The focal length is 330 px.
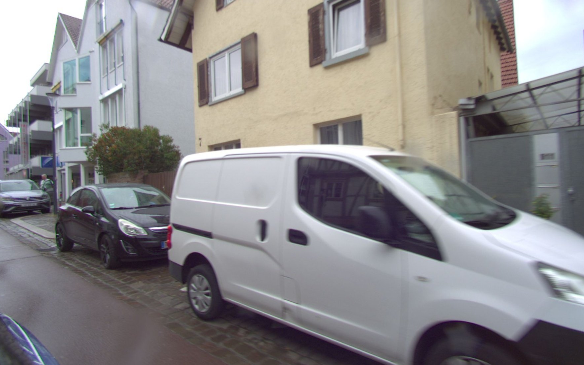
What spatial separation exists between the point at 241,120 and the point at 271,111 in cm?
126

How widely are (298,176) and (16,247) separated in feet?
26.2

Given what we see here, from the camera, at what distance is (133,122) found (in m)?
18.4

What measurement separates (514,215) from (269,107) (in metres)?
7.47

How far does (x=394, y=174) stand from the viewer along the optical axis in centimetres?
250

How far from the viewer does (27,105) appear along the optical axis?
115ft

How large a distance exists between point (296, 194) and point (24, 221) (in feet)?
44.4

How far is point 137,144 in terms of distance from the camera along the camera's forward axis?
48.1 ft

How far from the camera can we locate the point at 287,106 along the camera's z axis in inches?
337

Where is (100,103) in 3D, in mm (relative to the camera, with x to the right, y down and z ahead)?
(-12473, -4999, 21542)

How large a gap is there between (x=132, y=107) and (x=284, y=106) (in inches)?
521

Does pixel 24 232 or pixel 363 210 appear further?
pixel 24 232

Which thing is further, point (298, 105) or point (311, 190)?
point (298, 105)

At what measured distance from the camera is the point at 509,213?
222 cm

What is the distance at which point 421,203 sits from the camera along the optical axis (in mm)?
2068

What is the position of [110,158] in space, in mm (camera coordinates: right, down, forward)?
(-8187, -1057, 14914)

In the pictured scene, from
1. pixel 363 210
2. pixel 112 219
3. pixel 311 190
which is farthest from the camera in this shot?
pixel 112 219

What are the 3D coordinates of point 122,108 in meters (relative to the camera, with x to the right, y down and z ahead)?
(-10.21, -4.31, 19.84)

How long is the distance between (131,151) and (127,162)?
548 millimetres

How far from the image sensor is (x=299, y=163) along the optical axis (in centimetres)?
279

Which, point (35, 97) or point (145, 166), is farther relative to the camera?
point (35, 97)

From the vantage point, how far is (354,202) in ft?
9.51

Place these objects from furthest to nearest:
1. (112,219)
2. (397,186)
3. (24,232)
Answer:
(24,232) > (112,219) > (397,186)
